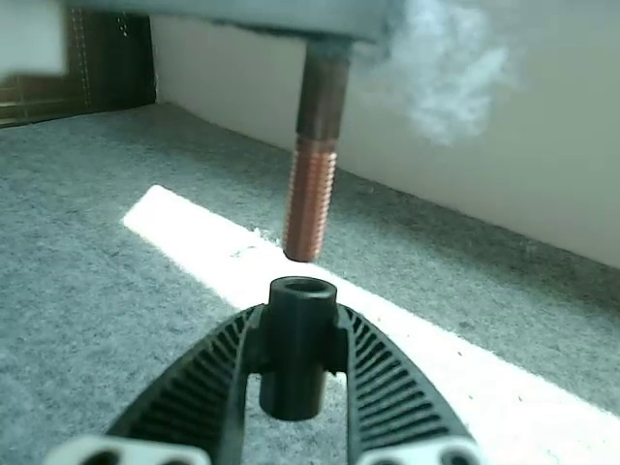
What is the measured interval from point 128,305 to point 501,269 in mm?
303

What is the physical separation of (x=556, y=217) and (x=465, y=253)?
0.333 feet

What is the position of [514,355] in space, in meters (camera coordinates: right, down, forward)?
(0.130, 0.082, 0.295)

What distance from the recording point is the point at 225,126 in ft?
2.144

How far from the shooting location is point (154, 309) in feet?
0.988

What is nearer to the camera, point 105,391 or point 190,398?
point 190,398

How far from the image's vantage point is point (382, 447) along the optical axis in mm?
78

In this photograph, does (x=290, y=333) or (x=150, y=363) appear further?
(x=150, y=363)

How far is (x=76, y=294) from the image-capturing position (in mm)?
307

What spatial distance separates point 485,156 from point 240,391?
1.339ft

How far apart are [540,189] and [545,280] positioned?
9.7 centimetres

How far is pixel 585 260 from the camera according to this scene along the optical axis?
41.3cm

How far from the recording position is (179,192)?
45.6 cm

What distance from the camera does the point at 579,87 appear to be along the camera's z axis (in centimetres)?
37.5

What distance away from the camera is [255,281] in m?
0.338

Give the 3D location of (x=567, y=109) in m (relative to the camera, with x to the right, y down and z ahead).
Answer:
(0.217, -0.108, 0.386)
